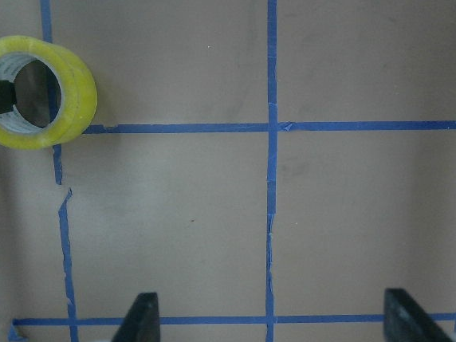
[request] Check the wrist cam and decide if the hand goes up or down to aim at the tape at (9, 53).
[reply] Up
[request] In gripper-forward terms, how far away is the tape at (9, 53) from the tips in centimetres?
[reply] 21.4 centimetres
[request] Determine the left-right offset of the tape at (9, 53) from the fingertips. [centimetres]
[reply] Left 23.8 centimetres
